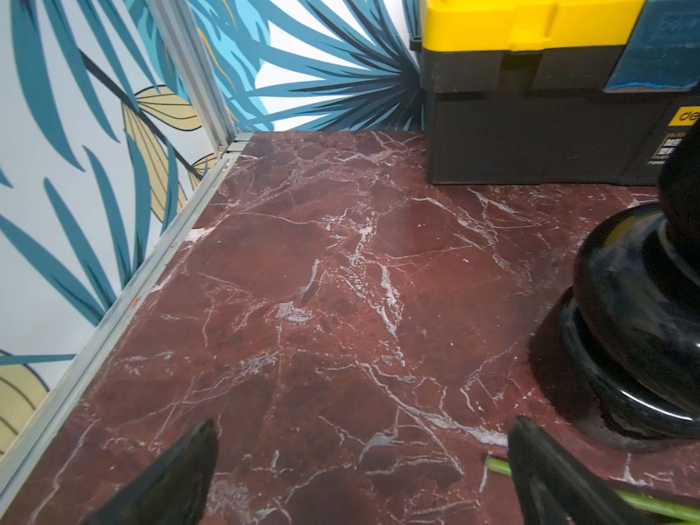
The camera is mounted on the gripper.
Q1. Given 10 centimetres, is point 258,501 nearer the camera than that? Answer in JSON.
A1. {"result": false}

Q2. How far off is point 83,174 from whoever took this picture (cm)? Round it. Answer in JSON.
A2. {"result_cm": 31}

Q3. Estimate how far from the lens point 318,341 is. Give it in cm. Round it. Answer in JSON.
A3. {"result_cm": 23}

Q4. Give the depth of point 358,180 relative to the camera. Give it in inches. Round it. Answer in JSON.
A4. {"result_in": 14}

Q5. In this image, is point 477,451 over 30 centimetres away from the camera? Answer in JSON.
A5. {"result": false}

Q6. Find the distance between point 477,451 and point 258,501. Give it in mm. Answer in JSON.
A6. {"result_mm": 134}

